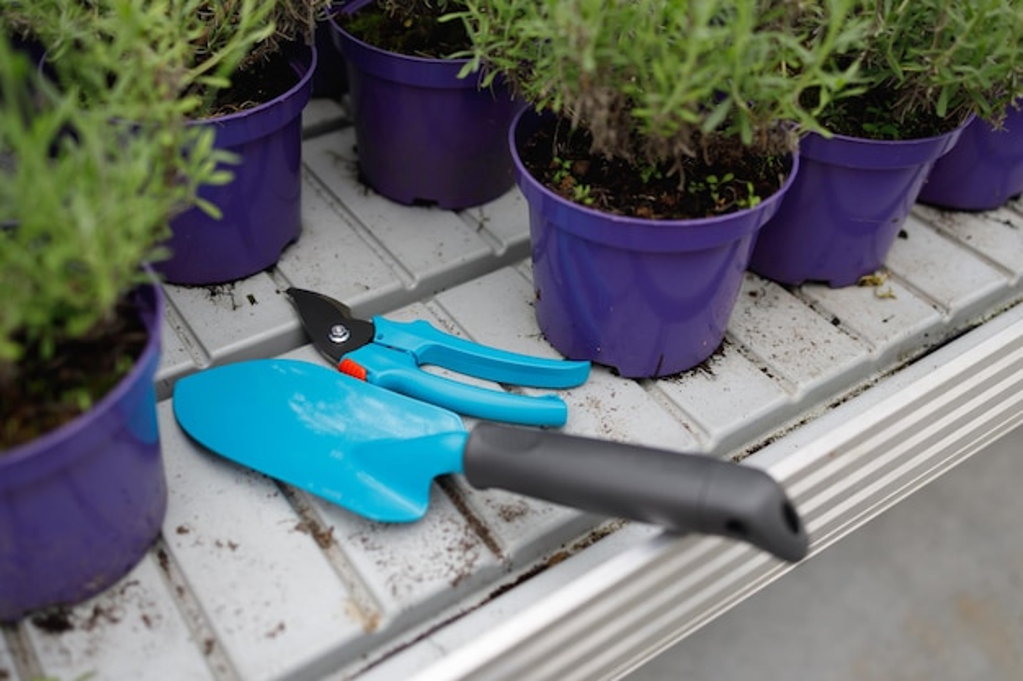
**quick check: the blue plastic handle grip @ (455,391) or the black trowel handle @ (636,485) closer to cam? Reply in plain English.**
Of the blue plastic handle grip @ (455,391) and the black trowel handle @ (636,485), the shallower in depth is the black trowel handle.

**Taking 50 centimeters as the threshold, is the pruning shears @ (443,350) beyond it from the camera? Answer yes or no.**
Yes.

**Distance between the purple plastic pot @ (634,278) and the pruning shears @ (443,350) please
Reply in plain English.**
The estimated distance from the pruning shears @ (443,350) to the purple plastic pot @ (634,278) is 11.1 centimeters.

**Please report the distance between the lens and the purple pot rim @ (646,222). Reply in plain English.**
In this image, the depth of the purple pot rim @ (646,222) is roughly 75.3 centimeters.

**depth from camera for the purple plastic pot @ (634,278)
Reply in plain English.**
From the viewpoint of this photo, the purple plastic pot @ (634,278) is 78.6 centimeters away.

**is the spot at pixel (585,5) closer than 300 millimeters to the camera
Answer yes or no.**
No.

